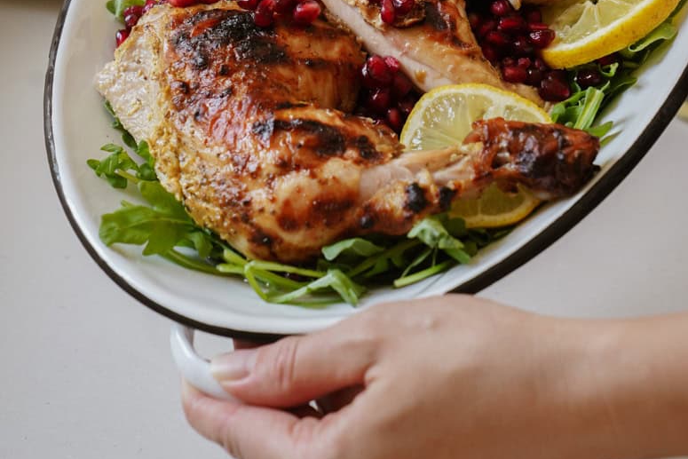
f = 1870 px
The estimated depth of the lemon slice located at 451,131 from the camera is 76 cm.
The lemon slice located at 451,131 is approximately 6 cm in width.
